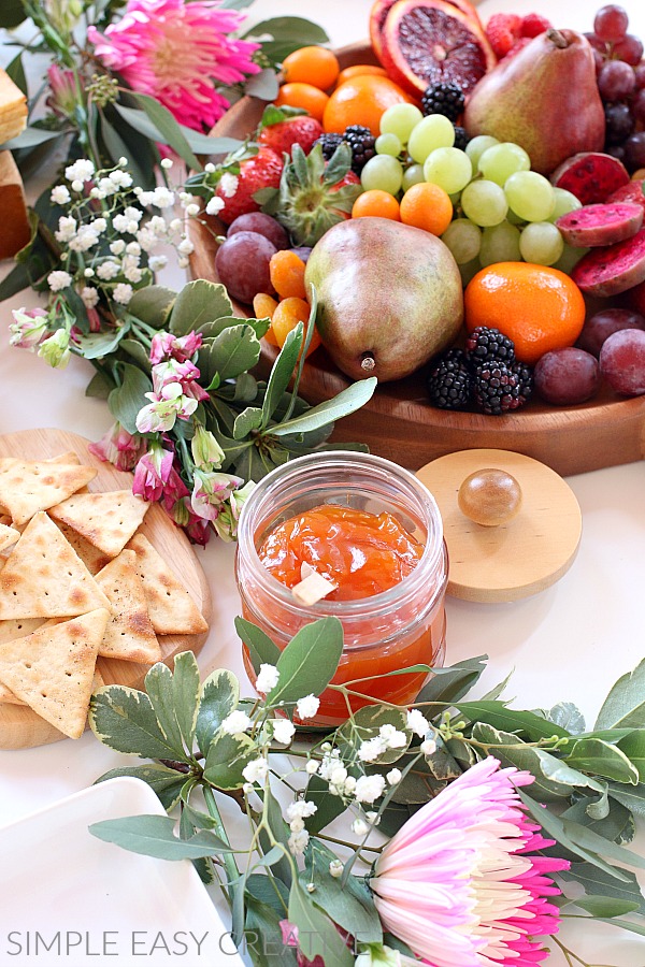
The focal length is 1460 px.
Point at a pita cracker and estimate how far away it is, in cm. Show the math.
Position in the image: (127, 614)
Edge pixels: (117, 557), (135, 661)
Apparent size = √((135 - 117)² + (661 - 557)²) = 106 px
Physical size ≈ 4.6 cm
Distance = focal length · physical size / apparent size = 1460 · 4.6 / 106 = 63.4 cm
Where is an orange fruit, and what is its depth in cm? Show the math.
Position in the image: (526, 306)
Edge pixels: (466, 288), (583, 325)
Apparent size = √((583 - 466)² + (325 - 288)²) = 123 px
Physical size ≈ 6.0 cm
Distance = focal length · physical size / apparent size = 1460 · 6.0 / 123 = 71.2 cm
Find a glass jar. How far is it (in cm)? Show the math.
Position in the image: (364, 618)
Edge pixels: (304, 457), (401, 704)
Apparent size = √((401 - 304)² + (704 - 457)²) = 265 px
Physical size ≈ 11.1 cm
Distance = focal length · physical size / apparent size = 1460 · 11.1 / 265 = 61.2 cm
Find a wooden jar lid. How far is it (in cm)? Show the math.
Position in the image: (507, 542)
Edge pixels: (447, 456), (550, 582)
Apparent size = √((550 - 447)² + (582 - 456)²) = 163 px
Physical size ≈ 7.6 cm
Distance = focal length · physical size / apparent size = 1460 · 7.6 / 163 = 68.1 cm
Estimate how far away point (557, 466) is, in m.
0.72
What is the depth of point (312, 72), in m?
0.86
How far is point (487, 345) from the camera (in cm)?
70.1
